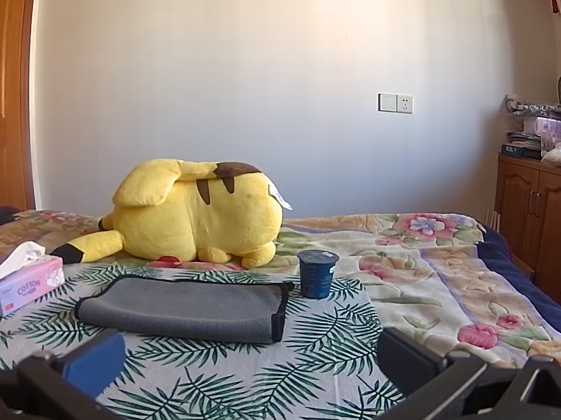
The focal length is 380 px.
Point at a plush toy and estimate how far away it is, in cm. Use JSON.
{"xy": [212, 212], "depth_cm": 80.0}
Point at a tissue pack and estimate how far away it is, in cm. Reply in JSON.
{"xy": [39, 277], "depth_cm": 56.2}
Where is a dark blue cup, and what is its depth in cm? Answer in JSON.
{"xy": [315, 263], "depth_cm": 58.6}
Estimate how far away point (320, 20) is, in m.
1.538
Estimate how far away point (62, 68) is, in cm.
170.9
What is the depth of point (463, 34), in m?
1.456
